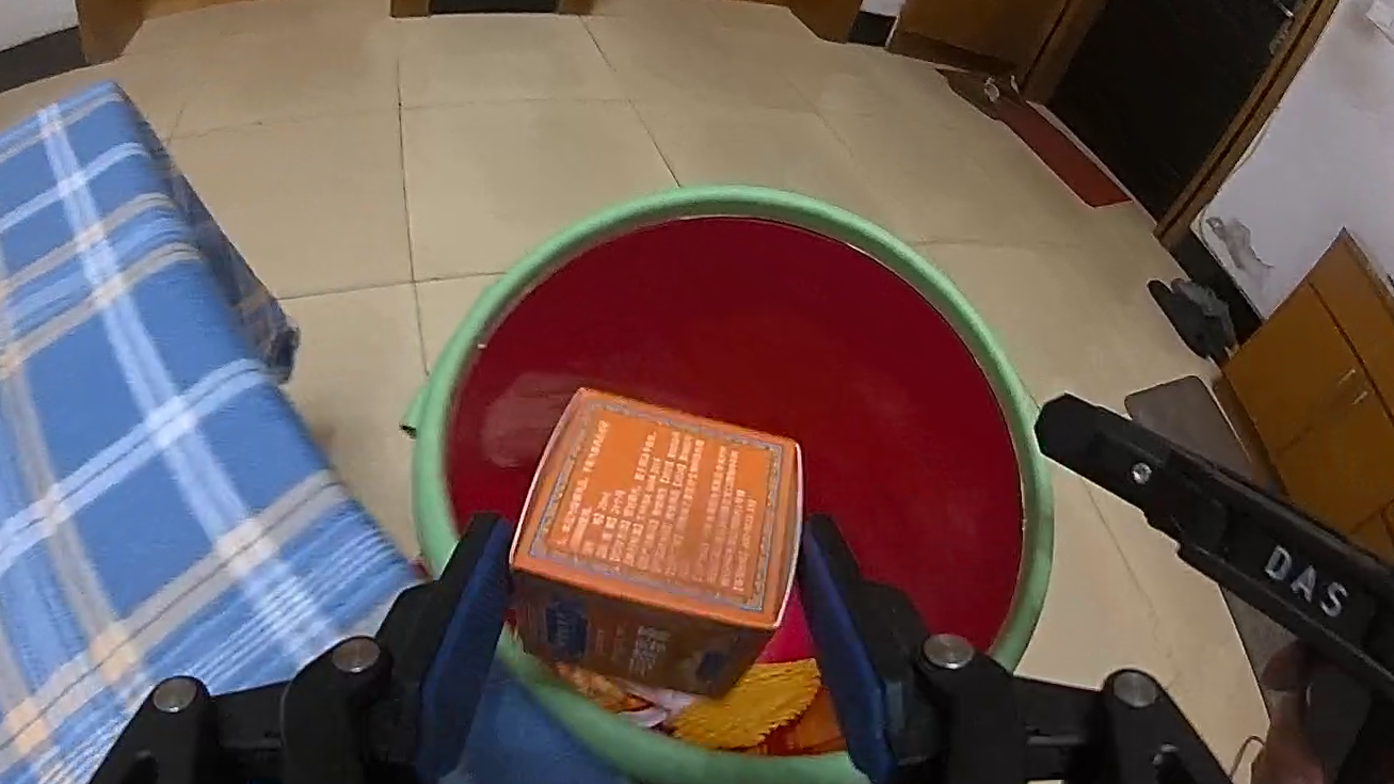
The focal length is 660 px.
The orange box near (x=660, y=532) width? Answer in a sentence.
My estimate is 1.9 in.
